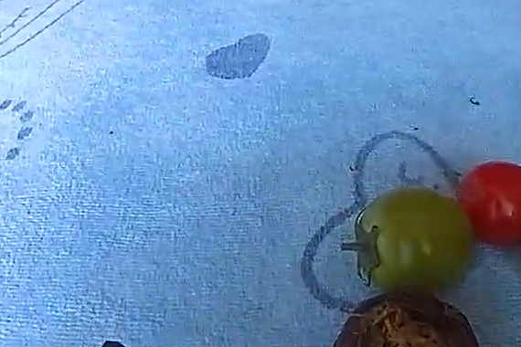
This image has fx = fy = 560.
Input: In terms of the image's left and right, which way does the blue cloth at [135, 141] go to reach the red tomato at [506, 203]?
A) right
B) left
Output: A)
Input: Direction check: does moving the green tomato at [415, 239] to the blue cloth at [135, 141] mean going left or right in the image?
A) right
B) left
Output: B)
Input: How does the green tomato at [415, 239] compare with the blue cloth at [135, 141] in distance from the camera? Choose closer or farther.
A) closer
B) farther
Output: A)
